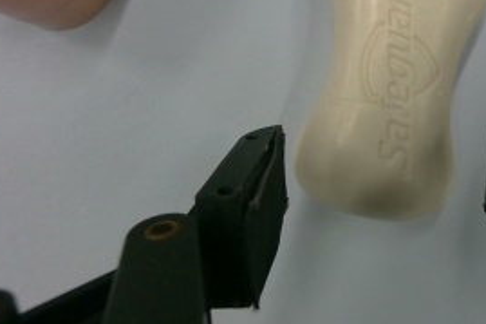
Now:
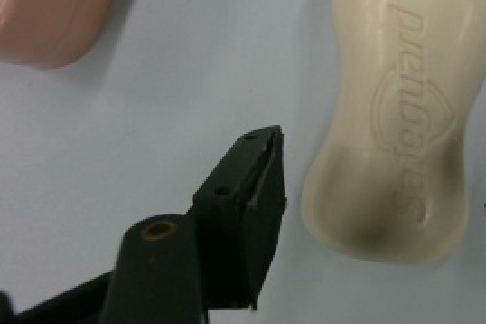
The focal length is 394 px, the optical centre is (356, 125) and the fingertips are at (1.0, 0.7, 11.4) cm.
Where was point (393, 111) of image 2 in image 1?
[381, 64]
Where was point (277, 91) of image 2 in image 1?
[274, 57]
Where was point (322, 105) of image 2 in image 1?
[316, 71]
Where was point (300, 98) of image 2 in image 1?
[296, 64]
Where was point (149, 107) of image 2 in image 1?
[152, 70]
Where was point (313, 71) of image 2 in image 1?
[309, 38]
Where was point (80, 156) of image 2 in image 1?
[83, 117]
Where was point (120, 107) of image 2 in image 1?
[124, 69]
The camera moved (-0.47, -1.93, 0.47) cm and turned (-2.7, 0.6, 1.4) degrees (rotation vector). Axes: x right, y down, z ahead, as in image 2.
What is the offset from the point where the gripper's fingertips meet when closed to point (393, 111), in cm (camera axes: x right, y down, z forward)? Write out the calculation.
In image 1: (381, 64)
Lens distortion: small
Without the rotation = (381, 64) rotated by (2.7, -0.6, -1.4) degrees = (375, 44)
Parallax in y = 44 - 111 = -67 px
Pixels from centre = 44 - 125 = -81 px
Depth = (focal length * move down - pixels from centre * move ahead) / parallax = (394 * (-1.93) - (-81) * 0.47) / (-67) = (-760.42 - (-38.07)) / (-67) = -722.35 / (-67) = 10.8 cm
Right of the camera = (x - centre x) * depth / focal length = (393 - 356) * 10.8 / 394 = 1.0 cm
Down from the camera = (y - centre y) * depth / focal length = (111 - 125) * 10.8 / 394 = -0.4 cm
From the fingertips = (right, down, depth) - fingertips = (1.0, -0.4, 10.8) - (1.0, 0.7, 11.4) = (0.0, -1.1, -0.6) cm
Between the fingers? maybe
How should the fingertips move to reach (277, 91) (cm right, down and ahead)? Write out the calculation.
In image 1: (274, 57)
Lens distortion: small
Without the rotation = (274, 57) rotated by (2.7, -0.6, -1.4) degrees = (267, 40)
Parallax in y = 40 - 91 = -51 px
Pixels from centre = 40 - 125 = -85 px
Depth = (focal length * move down - pixels from centre * move ahead) / parallax = (394 * (-1.93) - (-85) * 0.47) / (-51) = (-760.42 - (-39.95)) / (-51) = -720.47 / (-51) = 14.1 cm
Right of the camera = (x - centre x) * depth / focal length = (277 - 356) * 14.1 / 394 = -2.8 cm
Down from the camera = (y - centre y) * depth / focal length = (91 - 125) * 14.1 / 394 = -1.2 cm
From the fingertips = (right, down, depth) - fingertips = (-2.8, -1.2, 14.1) - (1.0, 0.7, 11.4) = (-3.8, -1.9, 2.7) cm
Between the fingers? no
